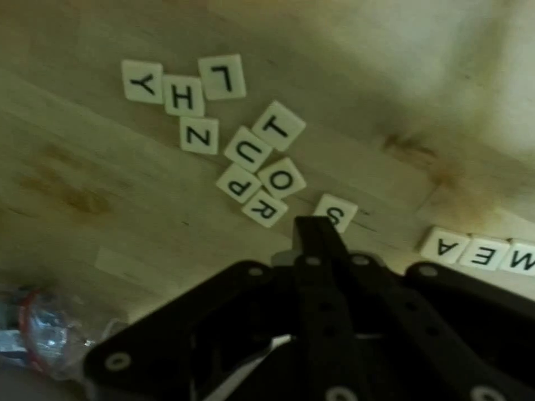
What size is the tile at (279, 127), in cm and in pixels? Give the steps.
Actual size: about 1.9 cm
Endpoints: (262, 114), (294, 139)
Size in pixels = sqrt((294 - 262)^2 + (139 - 114)^2) = 41 px
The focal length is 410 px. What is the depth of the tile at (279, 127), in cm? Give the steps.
Depth = focal length * actual size / size in pixels = 410 * 1.9 / 41 = 19.0 cm
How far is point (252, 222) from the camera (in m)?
0.231
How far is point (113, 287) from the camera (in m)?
0.292
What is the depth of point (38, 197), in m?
0.253
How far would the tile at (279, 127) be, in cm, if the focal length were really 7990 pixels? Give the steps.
Depth = focal length * actual size / size in pixels = 7990 * 1.9 / 41 = 370.3 cm
